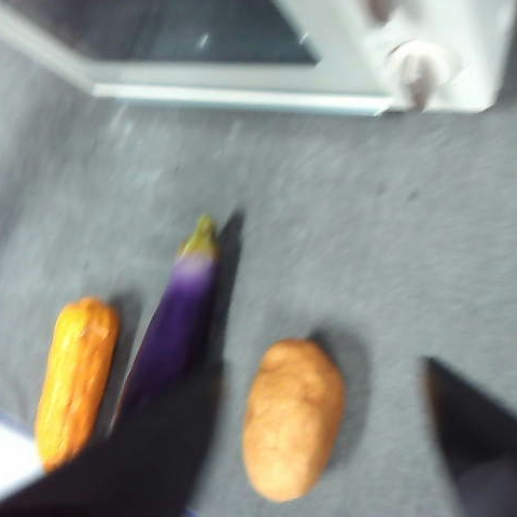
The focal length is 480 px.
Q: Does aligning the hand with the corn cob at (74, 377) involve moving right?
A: no
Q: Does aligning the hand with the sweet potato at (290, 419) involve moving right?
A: no
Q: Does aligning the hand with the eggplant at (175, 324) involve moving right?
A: no
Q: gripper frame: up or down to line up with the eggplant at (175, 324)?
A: down
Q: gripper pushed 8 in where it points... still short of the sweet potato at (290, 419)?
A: no
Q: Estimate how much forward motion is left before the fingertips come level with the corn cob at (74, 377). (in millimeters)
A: 207 mm
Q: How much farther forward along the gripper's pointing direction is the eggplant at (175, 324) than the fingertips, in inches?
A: 8.0 in
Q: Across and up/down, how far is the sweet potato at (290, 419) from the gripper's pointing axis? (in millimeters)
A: left by 19 mm, down by 111 mm
